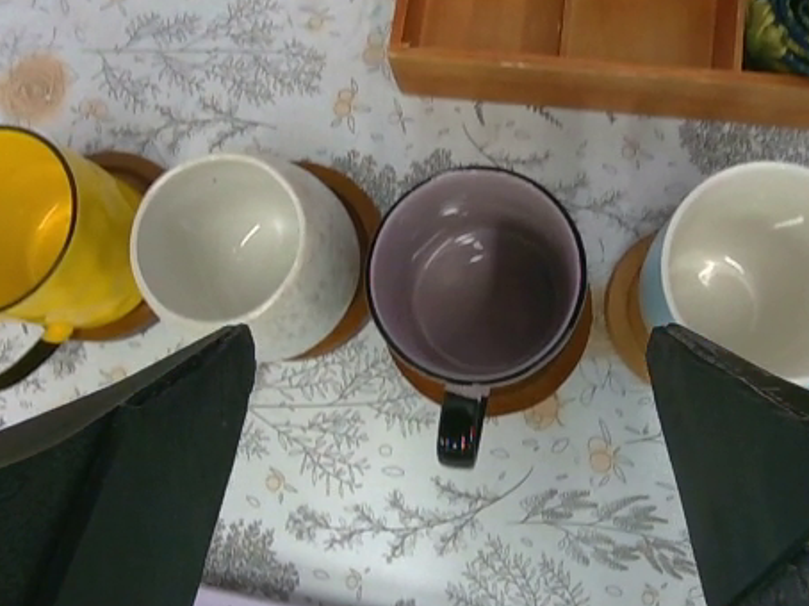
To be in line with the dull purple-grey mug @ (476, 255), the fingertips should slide 12 mm right.
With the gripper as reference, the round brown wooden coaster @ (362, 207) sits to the left.
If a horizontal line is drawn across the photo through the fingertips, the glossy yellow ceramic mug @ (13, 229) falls above it.
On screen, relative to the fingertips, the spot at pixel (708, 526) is lower.
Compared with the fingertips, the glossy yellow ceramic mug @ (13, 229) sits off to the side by 232 mm left.
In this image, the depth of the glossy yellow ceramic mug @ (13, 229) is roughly 364 mm.
